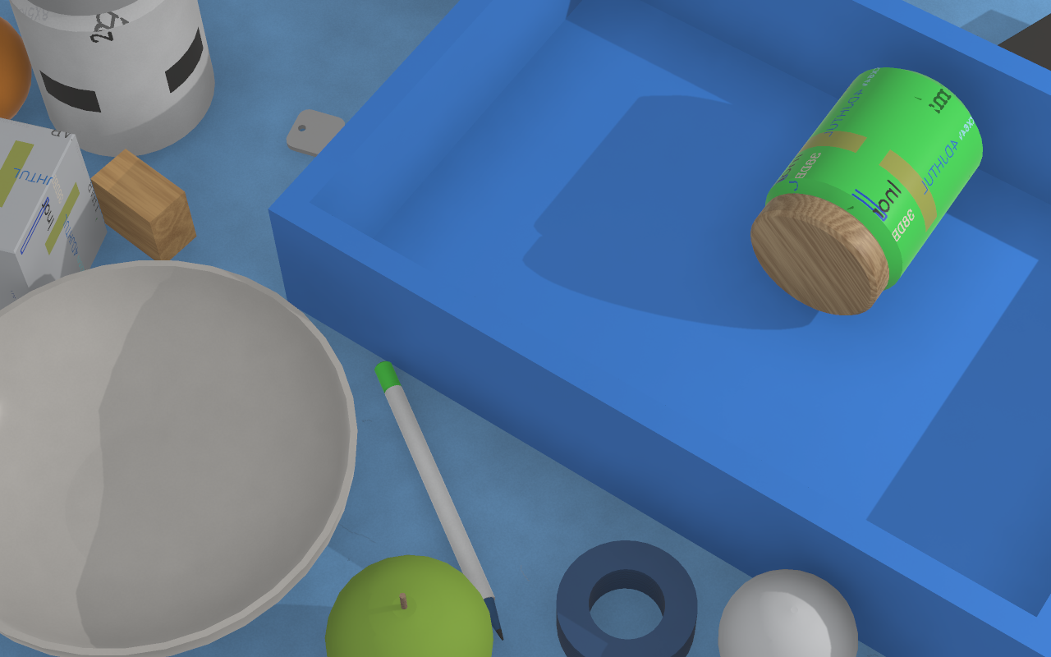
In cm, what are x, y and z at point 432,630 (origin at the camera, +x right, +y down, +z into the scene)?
(-3.7, 11.9, 80.0)

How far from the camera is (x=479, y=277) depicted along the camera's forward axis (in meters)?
0.96

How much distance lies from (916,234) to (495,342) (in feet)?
0.66

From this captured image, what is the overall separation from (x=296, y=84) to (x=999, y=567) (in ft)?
1.38

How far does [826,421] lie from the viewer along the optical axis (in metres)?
0.91

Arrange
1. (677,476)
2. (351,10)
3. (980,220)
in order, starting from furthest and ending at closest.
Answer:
(351,10) → (980,220) → (677,476)

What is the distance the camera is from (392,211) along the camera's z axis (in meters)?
0.98

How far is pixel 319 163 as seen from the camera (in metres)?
0.91

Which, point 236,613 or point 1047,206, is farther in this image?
point 1047,206

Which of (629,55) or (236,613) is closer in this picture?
(236,613)

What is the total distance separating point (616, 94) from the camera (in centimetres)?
101.7

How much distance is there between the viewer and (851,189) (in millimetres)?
896

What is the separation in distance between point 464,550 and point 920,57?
31.7 centimetres

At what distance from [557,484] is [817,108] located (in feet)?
0.81

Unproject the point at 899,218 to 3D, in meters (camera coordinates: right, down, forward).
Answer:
(0.165, -0.049, 0.900)

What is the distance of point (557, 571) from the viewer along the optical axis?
2.887 ft

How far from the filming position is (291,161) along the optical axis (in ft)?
3.29

